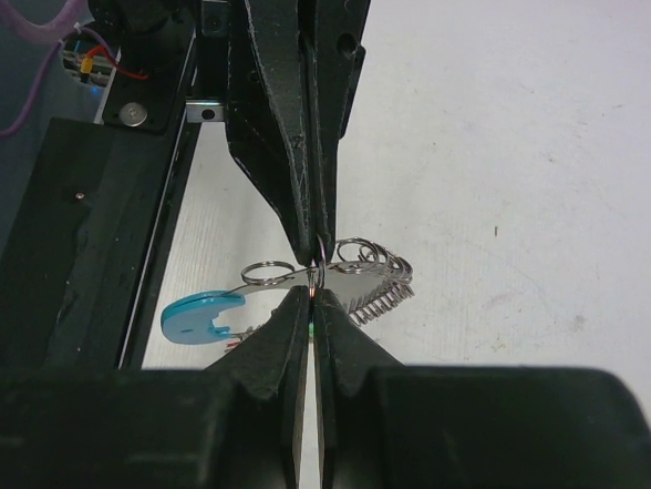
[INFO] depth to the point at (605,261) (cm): 49
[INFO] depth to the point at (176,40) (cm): 48
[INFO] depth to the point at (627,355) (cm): 46
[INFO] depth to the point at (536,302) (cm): 47
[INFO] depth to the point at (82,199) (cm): 45
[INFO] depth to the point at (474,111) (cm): 54
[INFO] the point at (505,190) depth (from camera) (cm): 51
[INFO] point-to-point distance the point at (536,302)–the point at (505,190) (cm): 13
